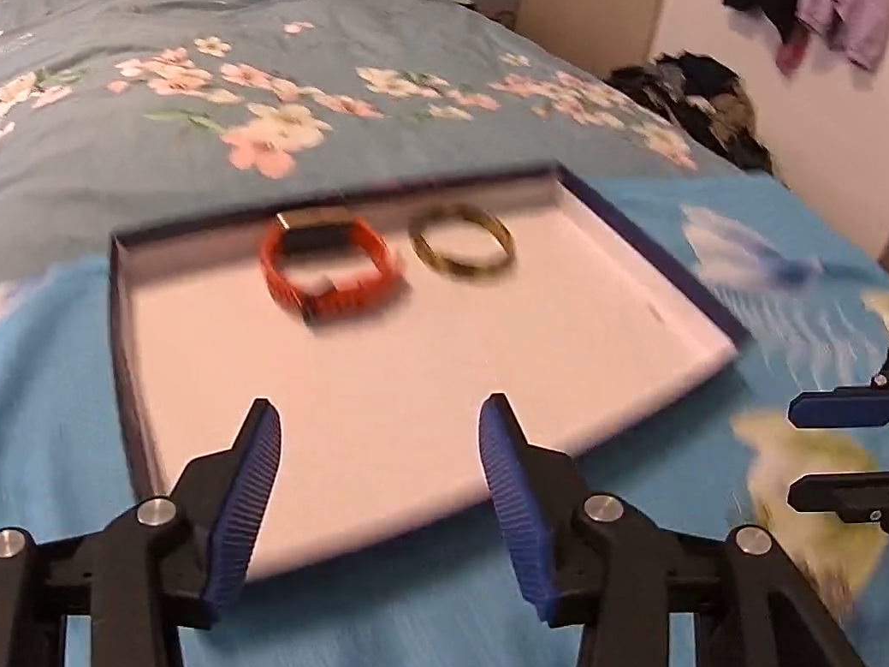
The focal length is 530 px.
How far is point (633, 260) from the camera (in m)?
0.312
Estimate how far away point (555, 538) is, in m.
0.071
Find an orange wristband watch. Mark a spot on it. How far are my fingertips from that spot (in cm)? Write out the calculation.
Where the fingertips would meet: pixel (377, 413), depth ≈ 13.1 cm
Orange wristband watch: pixel (331, 228), depth ≈ 28.8 cm
Ahead = object depth - fingertip depth = 28.8 - 13.1 = 15.7 cm
Right of the fingertips ≈ -2.5 cm
Down from the fingertips ≈ -6.1 cm
Straight-line distance = sqrt(ahead^2 + right^2 + down^2) = sqrt(15.7^2 + (-2.5)^2 + (-6.1)^2) = 17.0 cm
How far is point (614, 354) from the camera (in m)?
0.260
